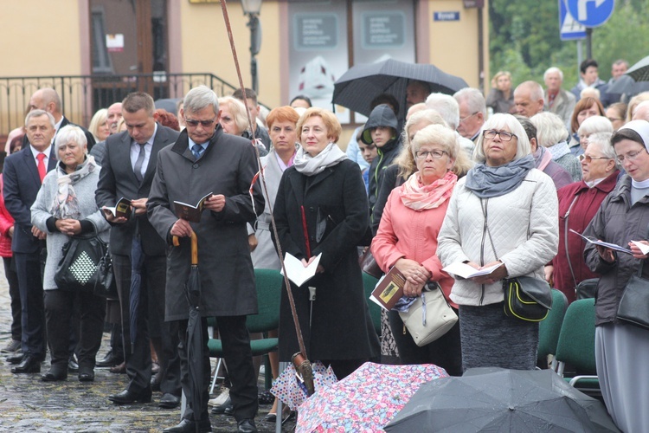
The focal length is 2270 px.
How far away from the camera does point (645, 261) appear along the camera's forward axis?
11.5 m

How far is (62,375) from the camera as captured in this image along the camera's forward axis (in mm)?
18031

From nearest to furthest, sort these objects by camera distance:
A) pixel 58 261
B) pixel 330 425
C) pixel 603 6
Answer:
pixel 330 425 < pixel 58 261 < pixel 603 6

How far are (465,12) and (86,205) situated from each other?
27469 millimetres

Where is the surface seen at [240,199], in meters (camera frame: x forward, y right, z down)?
(14.20, -0.53, -0.11)

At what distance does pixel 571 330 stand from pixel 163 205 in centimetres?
291

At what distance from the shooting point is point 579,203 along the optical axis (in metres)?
14.9

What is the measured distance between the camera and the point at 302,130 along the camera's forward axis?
48.3ft

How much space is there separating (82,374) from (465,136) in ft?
11.9

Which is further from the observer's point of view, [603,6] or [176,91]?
[176,91]

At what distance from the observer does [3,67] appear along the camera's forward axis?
41.6 metres

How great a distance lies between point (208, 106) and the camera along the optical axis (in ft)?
47.9

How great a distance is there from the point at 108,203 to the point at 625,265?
18.5 ft

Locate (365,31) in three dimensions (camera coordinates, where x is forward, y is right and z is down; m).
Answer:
(45.22, 0.82, -3.68)

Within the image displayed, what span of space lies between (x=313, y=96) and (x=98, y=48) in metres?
4.65

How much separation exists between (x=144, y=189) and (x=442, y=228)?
414cm

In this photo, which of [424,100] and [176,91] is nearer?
[424,100]

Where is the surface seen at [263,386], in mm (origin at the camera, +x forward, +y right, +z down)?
(17672, -475, 1324)

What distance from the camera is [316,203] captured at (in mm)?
14297

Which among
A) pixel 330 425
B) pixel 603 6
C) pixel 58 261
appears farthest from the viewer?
pixel 603 6

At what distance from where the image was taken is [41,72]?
4197 centimetres

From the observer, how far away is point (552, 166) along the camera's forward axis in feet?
52.5

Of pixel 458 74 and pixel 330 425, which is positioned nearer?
pixel 330 425
